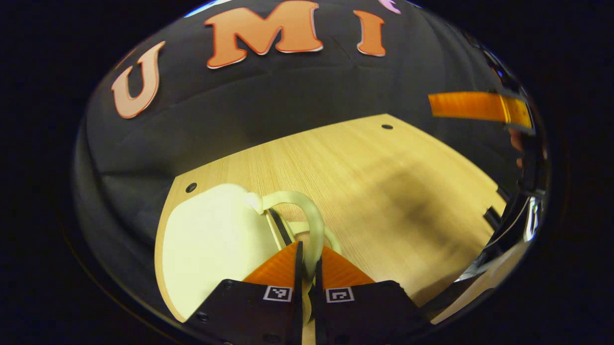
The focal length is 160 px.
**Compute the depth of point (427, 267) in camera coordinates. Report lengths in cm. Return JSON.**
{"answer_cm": 18.7}

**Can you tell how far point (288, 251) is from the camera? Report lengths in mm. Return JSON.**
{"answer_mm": 126}

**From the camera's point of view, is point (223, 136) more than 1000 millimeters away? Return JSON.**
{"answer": false}

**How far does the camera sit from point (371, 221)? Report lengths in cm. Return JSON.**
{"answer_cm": 30.3}

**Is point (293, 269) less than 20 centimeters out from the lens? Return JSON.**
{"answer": true}

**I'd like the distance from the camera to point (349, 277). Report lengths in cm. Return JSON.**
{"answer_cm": 8.3}

